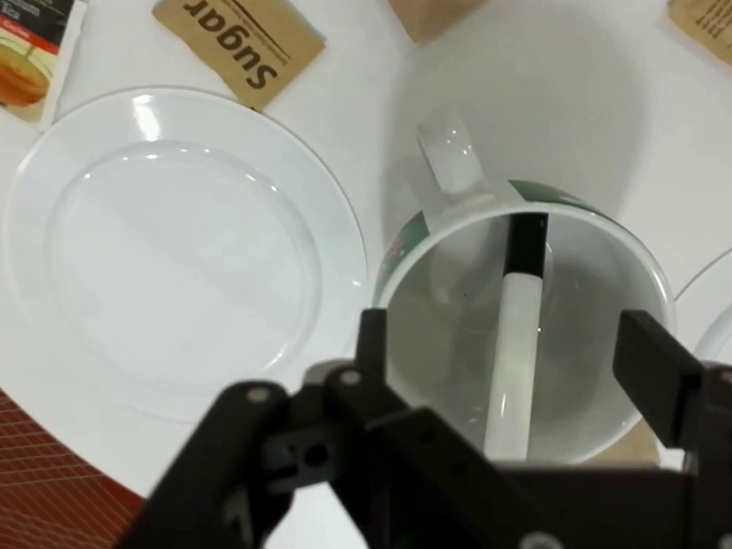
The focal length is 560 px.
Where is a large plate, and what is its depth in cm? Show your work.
Pixel: (184, 254)
Opposite edges: (18, 301), (343, 195)
Span in the image = √((343 - 18)² + (301 - 195)²) = 342 px
Real span ≈ 18.6 cm
Depth = focal length · real span / span in the image = 560 · 18.6 / 342 = 30.5 cm
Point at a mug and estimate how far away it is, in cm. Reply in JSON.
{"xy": [439, 279], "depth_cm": 30.0}
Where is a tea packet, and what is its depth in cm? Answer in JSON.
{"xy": [15, 35], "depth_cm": 25.1}
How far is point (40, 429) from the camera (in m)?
0.667
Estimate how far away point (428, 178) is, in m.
0.282
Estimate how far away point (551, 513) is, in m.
0.076
